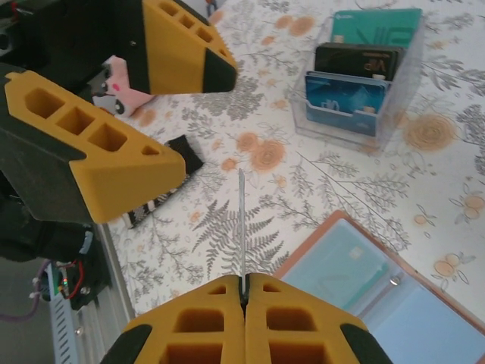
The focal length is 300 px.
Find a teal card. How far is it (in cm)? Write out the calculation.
Location: (377, 24)
Endpoints: (331, 28), (416, 28)
Apparent size = 416 - 331 = 85 px
Physical size: about 8.6 cm
Distance = focal length * physical size / apparent size = 300 * 8.6 / 85 = 30.4 cm
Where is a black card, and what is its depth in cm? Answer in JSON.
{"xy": [360, 61], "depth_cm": 29.6}
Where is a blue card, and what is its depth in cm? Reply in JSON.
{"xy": [341, 103], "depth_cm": 31.1}
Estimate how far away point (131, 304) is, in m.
0.377
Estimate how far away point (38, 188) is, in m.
0.111
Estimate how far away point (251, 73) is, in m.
0.458
